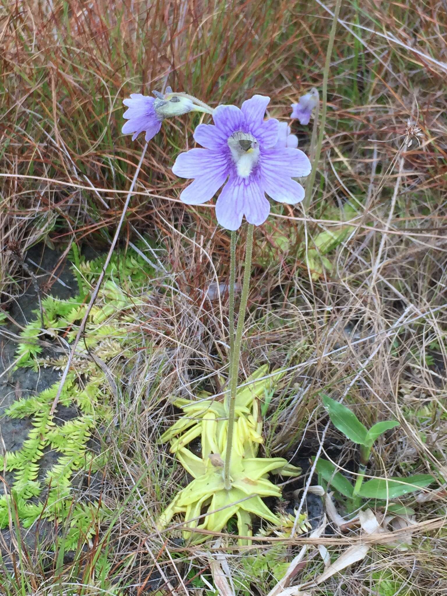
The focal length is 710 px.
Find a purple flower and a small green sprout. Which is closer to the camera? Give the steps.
Purple flower: pixel (241, 164), depth ≈ 24.3 cm
Small green sprout: pixel (366, 448), depth ≈ 31.1 cm
Compare the depths: 24.3 < 31.1
Closer to the camera: purple flower
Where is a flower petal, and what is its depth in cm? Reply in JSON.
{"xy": [200, 164], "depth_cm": 24.3}
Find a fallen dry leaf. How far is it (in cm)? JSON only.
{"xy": [344, 561], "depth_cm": 29.3}
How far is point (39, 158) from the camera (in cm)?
38.9
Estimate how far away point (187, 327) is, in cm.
35.0
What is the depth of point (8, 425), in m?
0.341
